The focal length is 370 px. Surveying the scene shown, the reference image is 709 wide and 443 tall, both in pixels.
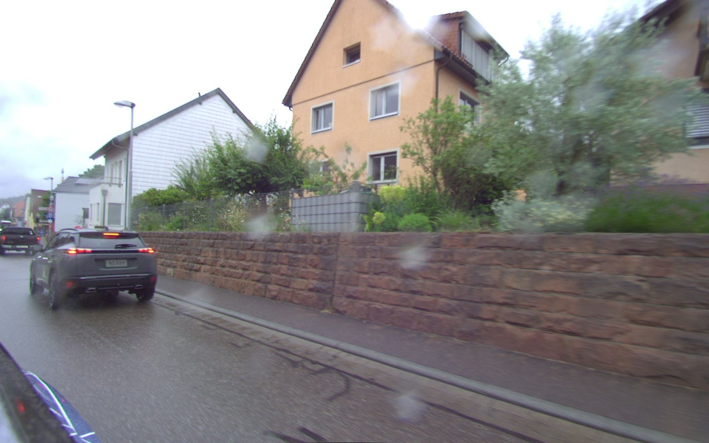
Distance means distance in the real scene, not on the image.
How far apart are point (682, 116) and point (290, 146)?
11.3m

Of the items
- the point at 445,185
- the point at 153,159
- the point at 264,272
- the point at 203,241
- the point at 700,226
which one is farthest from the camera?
the point at 153,159

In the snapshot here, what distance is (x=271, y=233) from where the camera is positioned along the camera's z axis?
8.33m

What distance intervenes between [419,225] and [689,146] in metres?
3.96

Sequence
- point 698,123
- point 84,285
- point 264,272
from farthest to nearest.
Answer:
point 264,272 → point 84,285 → point 698,123

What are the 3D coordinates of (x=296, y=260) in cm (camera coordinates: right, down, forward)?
(-108, 79, 755)

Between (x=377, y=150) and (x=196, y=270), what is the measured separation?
8.91 metres

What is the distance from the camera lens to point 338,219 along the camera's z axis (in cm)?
787

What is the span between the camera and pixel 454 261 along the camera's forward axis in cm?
521

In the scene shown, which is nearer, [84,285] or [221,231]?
[84,285]

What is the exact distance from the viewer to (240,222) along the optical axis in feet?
35.4

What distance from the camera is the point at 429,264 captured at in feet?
18.0

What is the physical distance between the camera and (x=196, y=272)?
1057 cm

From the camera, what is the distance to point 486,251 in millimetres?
5017

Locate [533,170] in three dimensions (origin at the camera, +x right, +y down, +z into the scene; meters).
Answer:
(3.02, -0.79, 6.05)

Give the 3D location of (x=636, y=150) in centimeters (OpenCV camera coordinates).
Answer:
(374, -88, 480)

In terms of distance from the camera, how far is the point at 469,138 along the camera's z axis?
8.72 meters

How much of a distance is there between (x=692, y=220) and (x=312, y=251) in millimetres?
5608

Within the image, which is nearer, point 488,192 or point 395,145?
point 488,192

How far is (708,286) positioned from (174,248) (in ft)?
40.2

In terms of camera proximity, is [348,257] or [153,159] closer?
[348,257]

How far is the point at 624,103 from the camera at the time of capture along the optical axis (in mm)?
4641

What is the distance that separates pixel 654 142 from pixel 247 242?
7.84m
